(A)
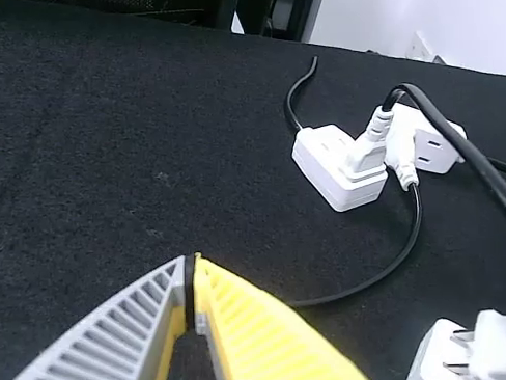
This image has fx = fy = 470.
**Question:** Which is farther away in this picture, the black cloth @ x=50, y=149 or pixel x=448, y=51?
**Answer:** pixel x=448, y=51

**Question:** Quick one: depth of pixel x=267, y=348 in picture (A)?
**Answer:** approx. 9.6 cm

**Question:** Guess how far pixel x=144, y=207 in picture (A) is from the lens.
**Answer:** approx. 21.9 cm

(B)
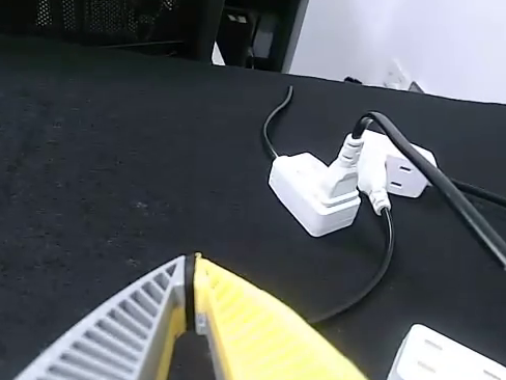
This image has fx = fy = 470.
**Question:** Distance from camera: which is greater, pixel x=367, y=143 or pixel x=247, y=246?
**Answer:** pixel x=367, y=143

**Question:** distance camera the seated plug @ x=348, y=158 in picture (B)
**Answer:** approx. 22.9 cm

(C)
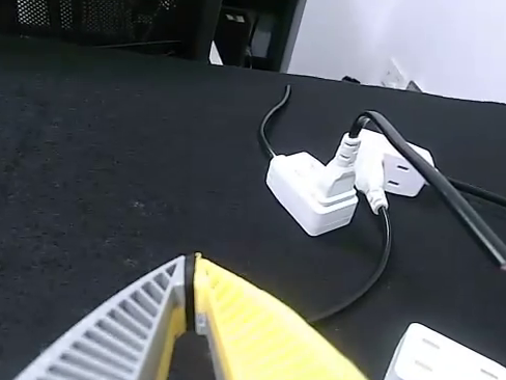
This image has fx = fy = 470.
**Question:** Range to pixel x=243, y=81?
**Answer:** approx. 37.3 cm

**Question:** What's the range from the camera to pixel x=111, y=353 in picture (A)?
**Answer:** approx. 9.1 cm

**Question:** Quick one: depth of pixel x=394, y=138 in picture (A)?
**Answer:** approx. 27.0 cm

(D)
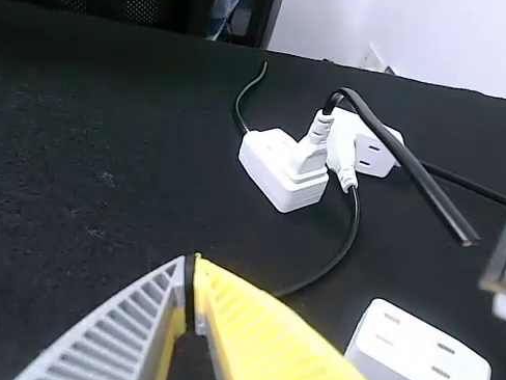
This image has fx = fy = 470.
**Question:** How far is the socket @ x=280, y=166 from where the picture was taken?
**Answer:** approx. 24.6 cm

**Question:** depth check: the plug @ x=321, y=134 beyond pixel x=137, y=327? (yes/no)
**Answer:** yes

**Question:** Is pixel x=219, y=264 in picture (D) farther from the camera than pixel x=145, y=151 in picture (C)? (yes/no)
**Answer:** no

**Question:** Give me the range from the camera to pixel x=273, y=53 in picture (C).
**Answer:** approx. 201.9 cm

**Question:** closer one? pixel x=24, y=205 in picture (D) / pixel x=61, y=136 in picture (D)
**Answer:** pixel x=24, y=205 in picture (D)

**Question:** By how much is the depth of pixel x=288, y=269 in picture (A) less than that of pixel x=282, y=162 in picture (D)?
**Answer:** 3.4 cm

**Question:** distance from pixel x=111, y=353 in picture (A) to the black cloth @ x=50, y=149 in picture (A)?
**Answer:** approx. 16.9 cm

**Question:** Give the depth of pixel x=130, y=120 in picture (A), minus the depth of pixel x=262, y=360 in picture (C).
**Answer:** 17.1 cm

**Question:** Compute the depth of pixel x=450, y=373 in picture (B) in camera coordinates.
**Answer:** approx. 17.7 cm

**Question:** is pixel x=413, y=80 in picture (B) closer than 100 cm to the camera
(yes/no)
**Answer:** no

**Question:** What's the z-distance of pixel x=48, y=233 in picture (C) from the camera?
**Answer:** approx. 21.2 cm

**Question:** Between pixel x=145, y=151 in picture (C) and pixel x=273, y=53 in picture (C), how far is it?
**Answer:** approx. 183.8 cm

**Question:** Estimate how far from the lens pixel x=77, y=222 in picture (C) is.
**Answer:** approx. 22.1 cm

